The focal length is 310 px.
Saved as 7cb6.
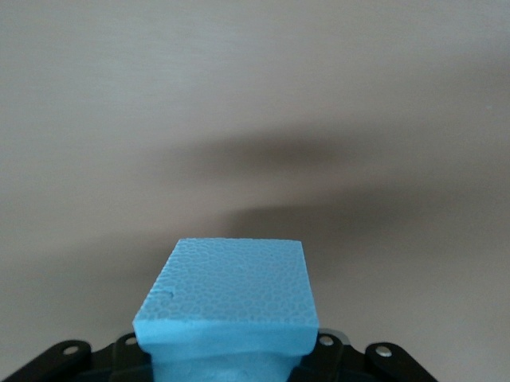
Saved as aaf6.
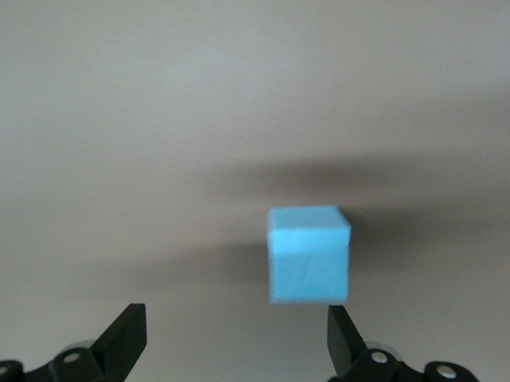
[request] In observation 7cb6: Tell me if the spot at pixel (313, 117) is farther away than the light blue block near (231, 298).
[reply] Yes
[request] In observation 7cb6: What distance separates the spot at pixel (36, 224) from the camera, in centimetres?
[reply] 24.1 cm
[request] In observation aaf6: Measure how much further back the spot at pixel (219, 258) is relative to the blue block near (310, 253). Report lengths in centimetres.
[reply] 8.7 cm
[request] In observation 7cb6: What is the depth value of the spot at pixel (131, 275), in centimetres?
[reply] 26.2 cm
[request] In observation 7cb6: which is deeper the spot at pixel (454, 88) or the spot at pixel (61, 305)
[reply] The spot at pixel (61, 305)
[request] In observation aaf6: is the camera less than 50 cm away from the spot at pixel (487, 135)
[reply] Yes
